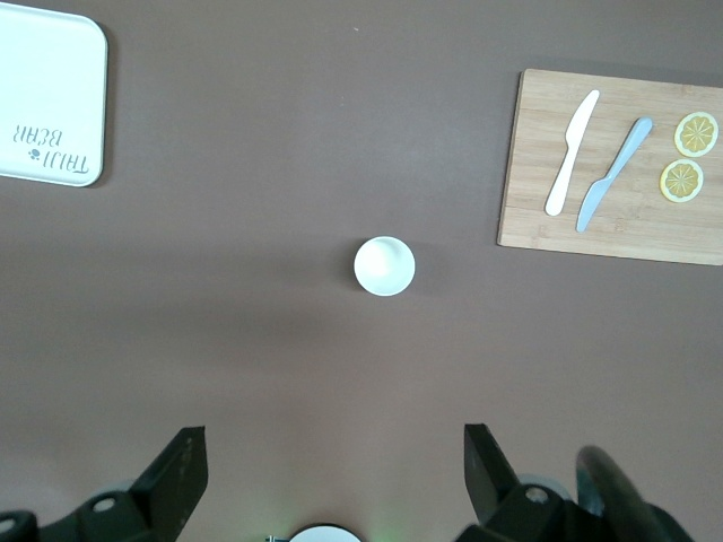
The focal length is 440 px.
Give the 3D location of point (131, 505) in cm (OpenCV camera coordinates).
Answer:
(-5.6, 5.6, 10.5)

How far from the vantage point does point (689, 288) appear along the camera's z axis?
0.642 metres

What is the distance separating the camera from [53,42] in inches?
22.53

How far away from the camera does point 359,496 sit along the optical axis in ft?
2.290

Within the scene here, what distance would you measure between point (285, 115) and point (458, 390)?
0.473 m

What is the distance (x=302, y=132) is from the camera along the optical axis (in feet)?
1.970

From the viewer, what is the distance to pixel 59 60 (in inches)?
22.69

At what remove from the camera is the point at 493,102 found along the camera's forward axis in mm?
595

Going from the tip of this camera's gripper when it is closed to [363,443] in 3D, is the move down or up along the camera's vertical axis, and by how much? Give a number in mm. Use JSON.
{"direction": "down", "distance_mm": 207}

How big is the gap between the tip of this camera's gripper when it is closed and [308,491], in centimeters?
61.1

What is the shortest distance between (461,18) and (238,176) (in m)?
0.368

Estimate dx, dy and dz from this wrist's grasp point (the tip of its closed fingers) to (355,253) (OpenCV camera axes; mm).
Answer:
(-2, -88, 467)

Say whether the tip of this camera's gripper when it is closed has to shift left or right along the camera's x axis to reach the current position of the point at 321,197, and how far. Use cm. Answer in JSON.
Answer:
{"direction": "left", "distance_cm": 4.9}

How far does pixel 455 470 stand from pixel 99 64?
78.2 cm

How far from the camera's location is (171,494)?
122mm

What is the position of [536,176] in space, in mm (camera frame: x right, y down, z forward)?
(237, -133, 601)

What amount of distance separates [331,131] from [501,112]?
0.234 meters

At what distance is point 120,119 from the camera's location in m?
0.594

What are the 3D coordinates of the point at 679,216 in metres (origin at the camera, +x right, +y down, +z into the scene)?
(0.447, -0.080, 0.613)

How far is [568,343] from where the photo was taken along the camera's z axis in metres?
0.656

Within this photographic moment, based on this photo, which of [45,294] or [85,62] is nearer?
[85,62]

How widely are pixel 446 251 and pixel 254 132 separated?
316 mm

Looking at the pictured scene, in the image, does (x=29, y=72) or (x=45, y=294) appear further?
(x=45, y=294)

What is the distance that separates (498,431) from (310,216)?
1.445 feet

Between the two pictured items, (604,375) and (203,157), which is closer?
(203,157)
